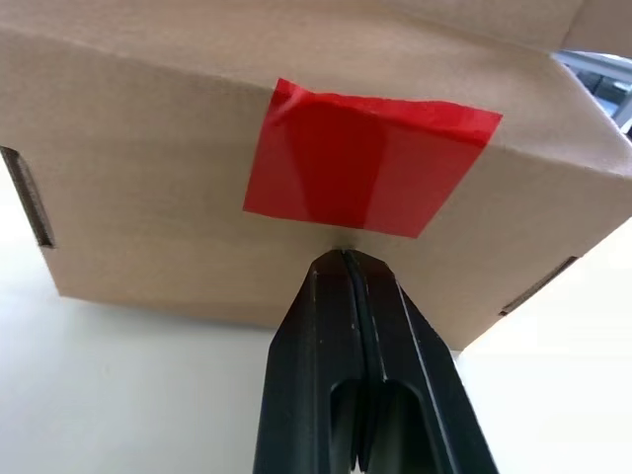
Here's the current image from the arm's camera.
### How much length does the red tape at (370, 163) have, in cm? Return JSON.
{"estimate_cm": 4.0}

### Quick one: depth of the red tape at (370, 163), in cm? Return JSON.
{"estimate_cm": 7.3}

